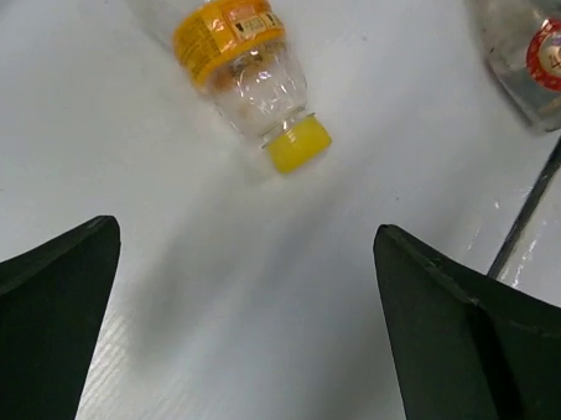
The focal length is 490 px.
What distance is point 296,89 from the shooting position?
0.871 feet

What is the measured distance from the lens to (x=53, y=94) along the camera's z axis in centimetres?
25.6

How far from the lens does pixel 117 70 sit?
0.27m

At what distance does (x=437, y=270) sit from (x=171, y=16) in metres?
0.23

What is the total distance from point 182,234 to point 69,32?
0.13m

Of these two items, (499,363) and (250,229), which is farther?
(250,229)

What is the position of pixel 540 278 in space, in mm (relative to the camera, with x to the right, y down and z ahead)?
(146, 38, 280)

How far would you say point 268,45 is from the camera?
0.24 metres

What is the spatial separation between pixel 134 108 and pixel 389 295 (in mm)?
185

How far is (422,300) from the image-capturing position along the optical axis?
10.9cm

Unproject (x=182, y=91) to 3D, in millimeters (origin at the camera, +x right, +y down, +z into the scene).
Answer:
(-55, -67, 269)

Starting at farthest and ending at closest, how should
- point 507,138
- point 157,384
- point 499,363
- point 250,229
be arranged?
point 507,138 → point 250,229 → point 157,384 → point 499,363

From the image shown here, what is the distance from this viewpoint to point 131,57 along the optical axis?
267 mm

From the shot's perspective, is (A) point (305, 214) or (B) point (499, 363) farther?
(A) point (305, 214)

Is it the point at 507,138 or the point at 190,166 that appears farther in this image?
the point at 507,138

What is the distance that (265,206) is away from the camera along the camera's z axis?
26.5cm

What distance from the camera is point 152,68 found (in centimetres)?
26.8

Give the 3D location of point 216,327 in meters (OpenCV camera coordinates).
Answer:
(-0.033, 0.059, 0.249)

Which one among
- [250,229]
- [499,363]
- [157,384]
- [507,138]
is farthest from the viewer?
[507,138]

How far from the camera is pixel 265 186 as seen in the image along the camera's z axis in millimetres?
266

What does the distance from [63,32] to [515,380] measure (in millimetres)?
277

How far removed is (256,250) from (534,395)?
19.9 centimetres

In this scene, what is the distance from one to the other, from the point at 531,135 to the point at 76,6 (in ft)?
0.93
